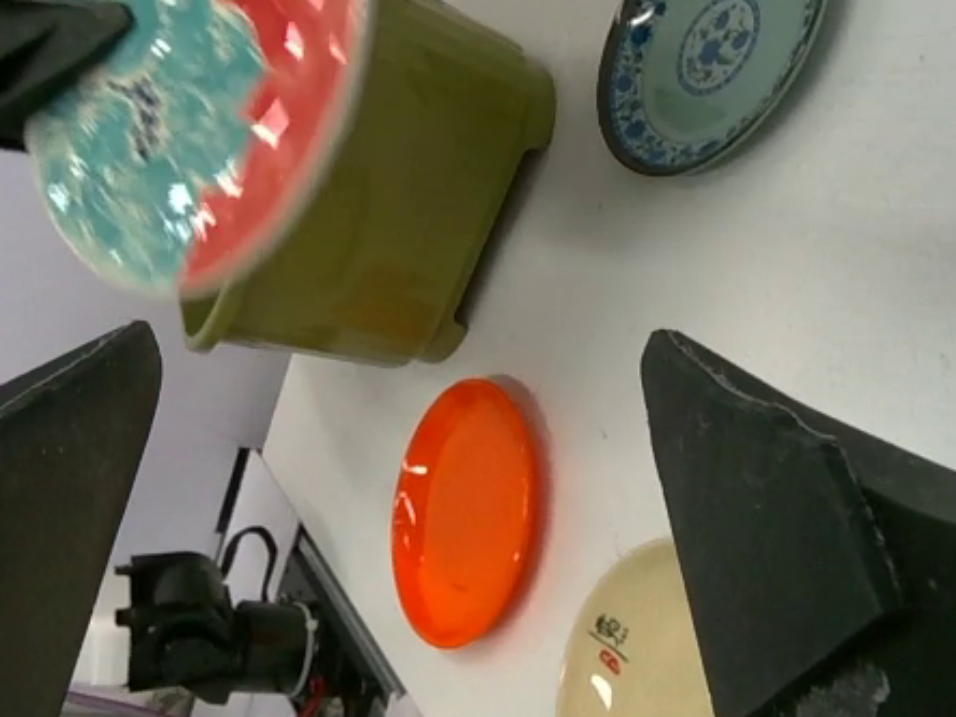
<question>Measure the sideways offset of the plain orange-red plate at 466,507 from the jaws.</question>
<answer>right: 2.4 cm</answer>
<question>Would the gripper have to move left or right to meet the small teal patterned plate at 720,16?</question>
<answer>right</answer>
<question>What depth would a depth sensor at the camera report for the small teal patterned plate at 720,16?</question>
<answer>41.9 cm</answer>
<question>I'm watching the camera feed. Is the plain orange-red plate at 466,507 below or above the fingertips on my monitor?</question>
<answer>below</answer>
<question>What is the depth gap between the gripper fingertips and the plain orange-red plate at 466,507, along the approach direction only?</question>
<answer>11.6 cm</answer>
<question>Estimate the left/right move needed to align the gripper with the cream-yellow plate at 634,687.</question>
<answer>right: 8.9 cm</answer>
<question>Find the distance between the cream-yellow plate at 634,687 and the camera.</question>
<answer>34.9 cm</answer>
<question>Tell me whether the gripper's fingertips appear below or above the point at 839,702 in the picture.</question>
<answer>above</answer>
